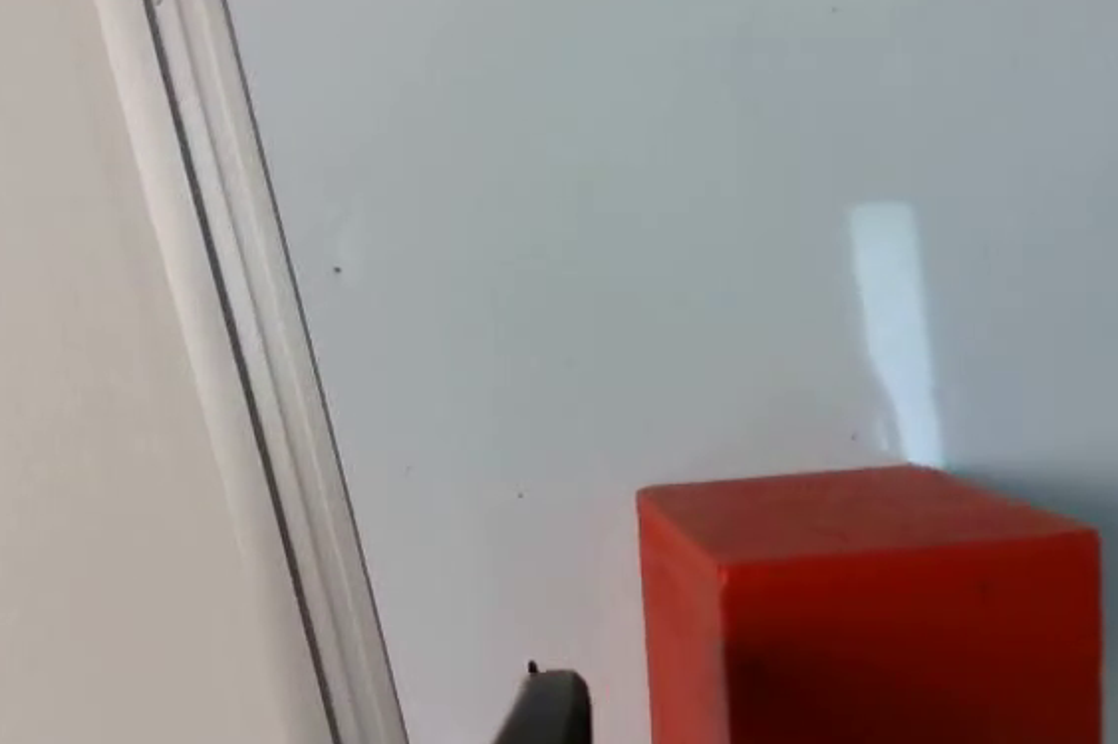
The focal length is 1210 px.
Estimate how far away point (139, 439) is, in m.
0.183
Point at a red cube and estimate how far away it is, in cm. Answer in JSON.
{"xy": [868, 657], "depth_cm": 15.4}
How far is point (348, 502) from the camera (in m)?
0.190
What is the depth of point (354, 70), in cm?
18.5
